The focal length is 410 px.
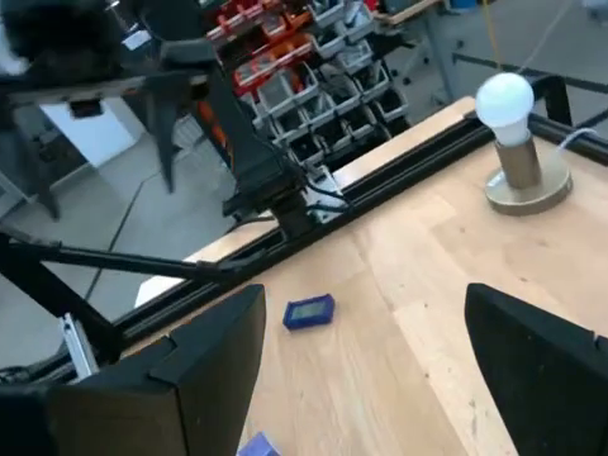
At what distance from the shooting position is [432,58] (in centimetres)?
319.0

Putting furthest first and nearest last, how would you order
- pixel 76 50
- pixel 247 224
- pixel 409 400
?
pixel 247 224
pixel 409 400
pixel 76 50

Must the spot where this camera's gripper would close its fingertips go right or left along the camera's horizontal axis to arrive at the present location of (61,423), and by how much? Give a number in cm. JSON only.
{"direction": "left", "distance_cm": 3.8}

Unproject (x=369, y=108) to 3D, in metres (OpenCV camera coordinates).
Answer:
(0.359, -0.655, 2.225)

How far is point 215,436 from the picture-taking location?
0.240 feet

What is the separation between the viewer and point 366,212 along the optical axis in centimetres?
63.7

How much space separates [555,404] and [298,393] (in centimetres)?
40.6

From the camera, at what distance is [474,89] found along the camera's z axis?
2679mm

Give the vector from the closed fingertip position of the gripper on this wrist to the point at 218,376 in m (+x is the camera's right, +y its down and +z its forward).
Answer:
(-0.031, 0.008, -0.035)

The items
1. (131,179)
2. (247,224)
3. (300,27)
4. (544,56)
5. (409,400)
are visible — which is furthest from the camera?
(131,179)

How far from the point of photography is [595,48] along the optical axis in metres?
2.327

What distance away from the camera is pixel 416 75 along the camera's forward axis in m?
3.340

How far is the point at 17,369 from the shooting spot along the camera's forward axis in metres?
0.748

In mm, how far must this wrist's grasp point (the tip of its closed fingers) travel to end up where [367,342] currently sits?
358

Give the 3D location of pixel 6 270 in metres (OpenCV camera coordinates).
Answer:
(-0.409, 0.059, 0.580)

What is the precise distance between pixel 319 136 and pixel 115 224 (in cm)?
269.1

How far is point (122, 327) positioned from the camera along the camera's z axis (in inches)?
27.69

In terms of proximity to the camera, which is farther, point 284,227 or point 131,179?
point 131,179

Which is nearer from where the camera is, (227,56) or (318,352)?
(318,352)

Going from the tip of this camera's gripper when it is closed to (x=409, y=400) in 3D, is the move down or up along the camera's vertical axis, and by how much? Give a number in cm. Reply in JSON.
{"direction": "down", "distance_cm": 14.0}

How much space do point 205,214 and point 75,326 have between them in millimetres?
2587

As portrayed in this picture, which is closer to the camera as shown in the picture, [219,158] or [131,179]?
[219,158]

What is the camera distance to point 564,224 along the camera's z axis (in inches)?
16.85

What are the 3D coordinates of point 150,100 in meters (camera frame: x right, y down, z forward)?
(-0.108, -0.090, 0.294)

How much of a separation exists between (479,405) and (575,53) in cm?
282.6

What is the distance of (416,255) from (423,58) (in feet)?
10.962

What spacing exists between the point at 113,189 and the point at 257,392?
5327 mm
